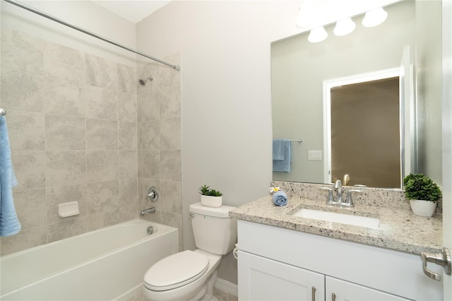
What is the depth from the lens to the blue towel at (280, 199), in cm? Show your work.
Edges: (279, 190), (279, 206)
Physical span parallel to the image plane: about 9.5 cm
Span in the image = 206 - 190 = 16 px
Focal length: about 220 px
Depth = focal length * physical span / span in the image = 220 * 9.5 / 16 = 130.6 cm
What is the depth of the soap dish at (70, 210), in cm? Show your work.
Edges: (58, 211), (78, 207)
Physical span parallel to the image plane: about 18.5 cm
Span in the image = sqrt((78 - 58)^2 + (211 - 207)^2) = 20 px
Depth = focal length * physical span / span in the image = 220 * 18.5 / 20 = 203.5 cm
